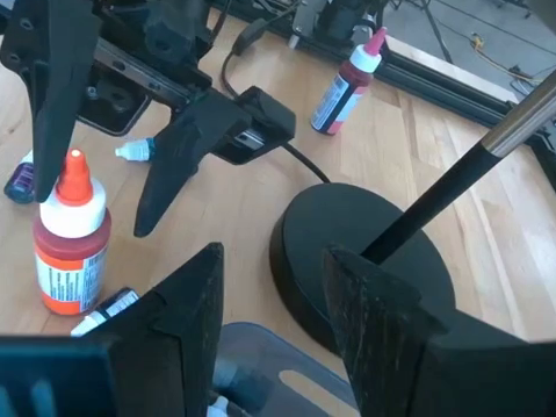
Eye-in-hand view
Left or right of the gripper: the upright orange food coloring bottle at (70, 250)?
Left
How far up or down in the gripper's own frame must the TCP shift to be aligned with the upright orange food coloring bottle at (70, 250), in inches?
0.9 inches down
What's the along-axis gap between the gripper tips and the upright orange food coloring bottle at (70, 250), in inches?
2.2 inches
